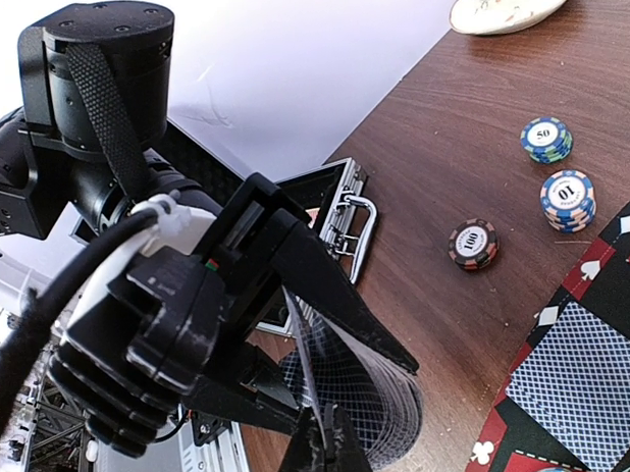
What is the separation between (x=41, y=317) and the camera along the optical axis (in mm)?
43

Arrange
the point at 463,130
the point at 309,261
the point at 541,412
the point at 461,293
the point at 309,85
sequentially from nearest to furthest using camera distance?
the point at 309,261, the point at 541,412, the point at 461,293, the point at 463,130, the point at 309,85

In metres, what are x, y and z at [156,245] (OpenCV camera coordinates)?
(-0.040, 0.002, 0.081)

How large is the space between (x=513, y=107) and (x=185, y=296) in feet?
1.114

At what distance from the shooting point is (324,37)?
0.455 metres

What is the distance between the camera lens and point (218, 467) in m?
0.314

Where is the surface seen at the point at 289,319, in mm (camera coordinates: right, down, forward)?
(-24, 76, 310)

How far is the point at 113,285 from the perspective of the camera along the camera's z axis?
5.7 centimetres

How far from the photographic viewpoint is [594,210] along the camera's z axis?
185mm

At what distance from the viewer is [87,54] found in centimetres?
8.9

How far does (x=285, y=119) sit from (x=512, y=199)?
0.367 meters

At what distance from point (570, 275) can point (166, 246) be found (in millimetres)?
225

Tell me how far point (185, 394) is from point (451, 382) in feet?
0.685

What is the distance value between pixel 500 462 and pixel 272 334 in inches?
10.65

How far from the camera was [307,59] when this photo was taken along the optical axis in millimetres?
468

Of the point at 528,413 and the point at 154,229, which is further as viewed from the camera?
the point at 528,413

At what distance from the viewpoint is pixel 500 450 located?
0.517ft

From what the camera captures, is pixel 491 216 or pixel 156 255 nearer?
pixel 156 255

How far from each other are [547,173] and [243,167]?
0.435 metres

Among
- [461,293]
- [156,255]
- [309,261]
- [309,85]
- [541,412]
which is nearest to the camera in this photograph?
[156,255]

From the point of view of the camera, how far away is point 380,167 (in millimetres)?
391

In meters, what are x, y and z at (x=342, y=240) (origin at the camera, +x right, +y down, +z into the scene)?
(0.027, 0.004, 0.352)

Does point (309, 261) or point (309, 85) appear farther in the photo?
point (309, 85)
